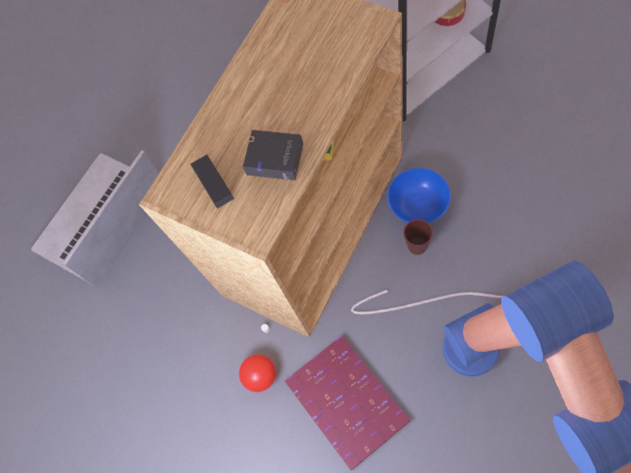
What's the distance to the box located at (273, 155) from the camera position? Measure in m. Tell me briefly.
1.0 m, roughly.

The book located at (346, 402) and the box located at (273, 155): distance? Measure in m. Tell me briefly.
0.6 m

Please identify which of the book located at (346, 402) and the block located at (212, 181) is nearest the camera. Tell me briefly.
Should be the block.

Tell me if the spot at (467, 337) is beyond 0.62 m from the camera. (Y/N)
Y

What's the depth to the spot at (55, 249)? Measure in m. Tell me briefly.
1.6 m from the camera.

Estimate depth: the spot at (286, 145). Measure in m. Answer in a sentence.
The depth is 1.0 m.

